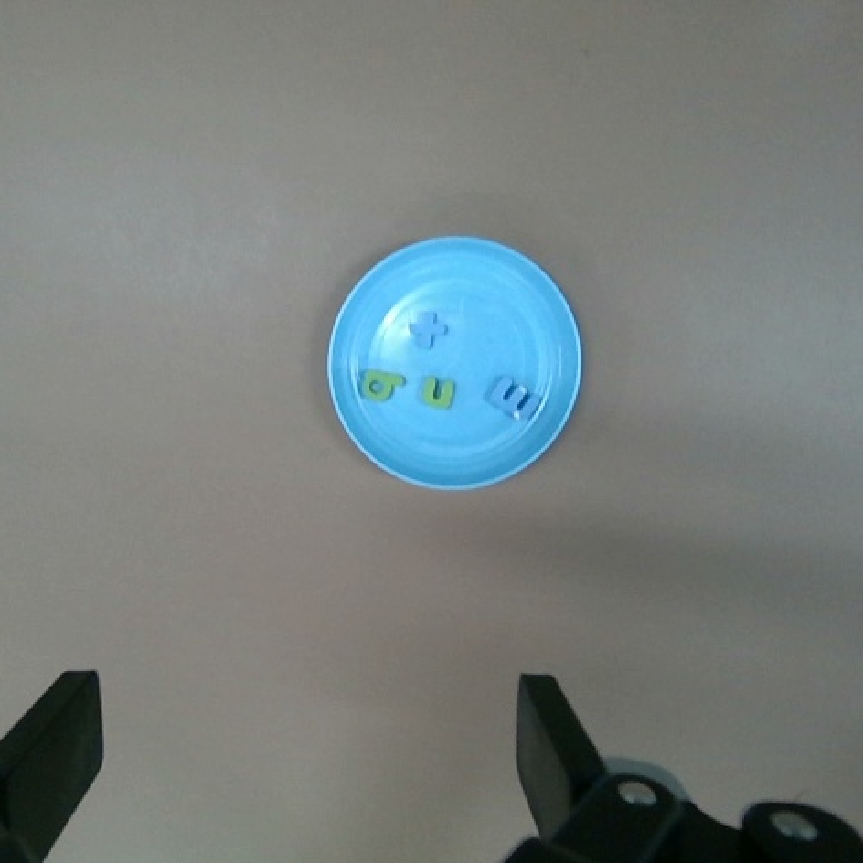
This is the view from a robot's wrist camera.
[request] Give the lateral move that would center the gripper on the blue plate seen at (454, 361). (Unit: cm)
[reply] 9.2 cm to the right.
[request] How far should I advance the hand so its fingertips are level with the blue plate seen at (454, 361) in cm?
[reply] 42.8 cm.
